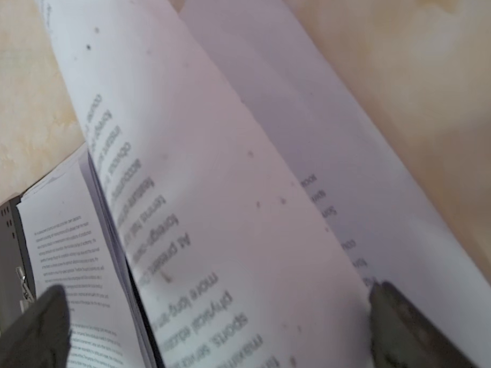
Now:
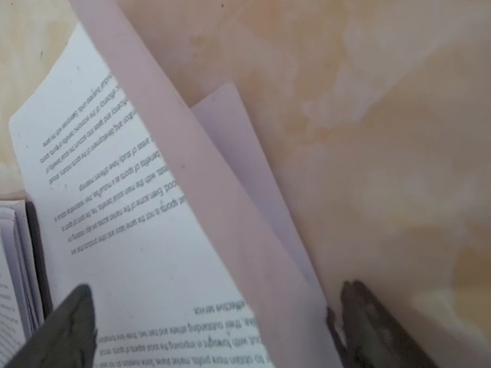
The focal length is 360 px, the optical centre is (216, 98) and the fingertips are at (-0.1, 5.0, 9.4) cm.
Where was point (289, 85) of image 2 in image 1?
out of view
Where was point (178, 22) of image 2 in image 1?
out of view
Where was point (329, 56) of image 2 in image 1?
out of view
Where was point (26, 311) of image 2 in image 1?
[109, 238]
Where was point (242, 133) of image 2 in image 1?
out of view
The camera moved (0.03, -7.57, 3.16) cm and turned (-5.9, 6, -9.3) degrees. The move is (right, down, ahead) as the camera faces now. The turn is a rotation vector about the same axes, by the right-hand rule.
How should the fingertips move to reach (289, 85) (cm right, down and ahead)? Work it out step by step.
Same point in image 1: out of view, so can't triangulate
Depth: about 10.5 cm
Right of the camera = (x - centre x) * depth / focal length = (289 - 216) * 10.5 / 360 = 2.1 cm
Down from the camera = (y - centre y) * depth / focal length = (85 - 98) * 10.5 / 360 = -0.4 cm
From the fingertips = (right, down, depth) - fingertips = (2.1, -0.4, 10.5) - (-0.1, 5.0, 9.4) = (2.2, -5.4, 1.1) cm
Is that point where the fingertips would close? no
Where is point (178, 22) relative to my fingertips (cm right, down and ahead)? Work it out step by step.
Same point in image 1: out of view, so can't triangulate
Depth: about 13.2 cm
Right of the camera: about -1.4 cm
Down from the camera: about -2.6 cm
From the fingertips = (right, down, depth) - fingertips = (-1.4, -2.6, 13.2) - (-0.1, 5.0, 9.4) = (-1.3, -7.6, 3.8) cm
Is that point where the fingertips would close? no
